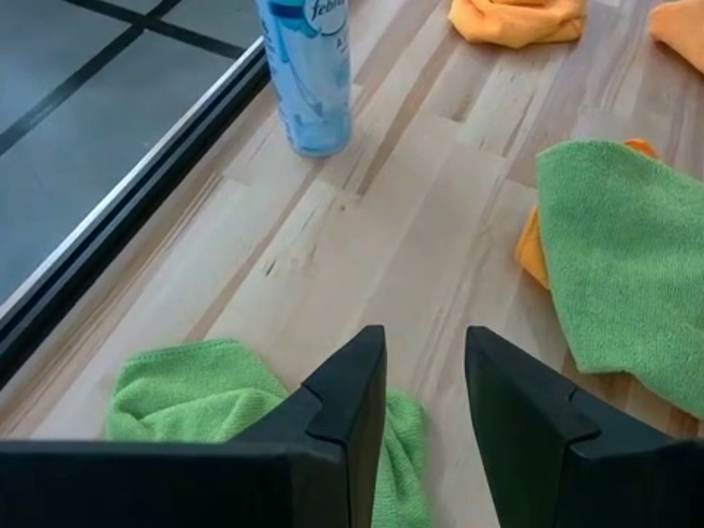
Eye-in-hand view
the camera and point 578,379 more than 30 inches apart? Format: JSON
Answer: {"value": false}
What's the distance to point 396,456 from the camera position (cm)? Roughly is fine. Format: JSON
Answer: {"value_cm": 26}
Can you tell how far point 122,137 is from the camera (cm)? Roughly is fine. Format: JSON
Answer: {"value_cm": 164}
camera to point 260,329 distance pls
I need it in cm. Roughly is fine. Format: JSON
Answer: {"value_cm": 33}
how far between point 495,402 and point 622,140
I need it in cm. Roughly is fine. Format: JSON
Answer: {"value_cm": 40}
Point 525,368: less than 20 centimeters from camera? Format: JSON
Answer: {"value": true}
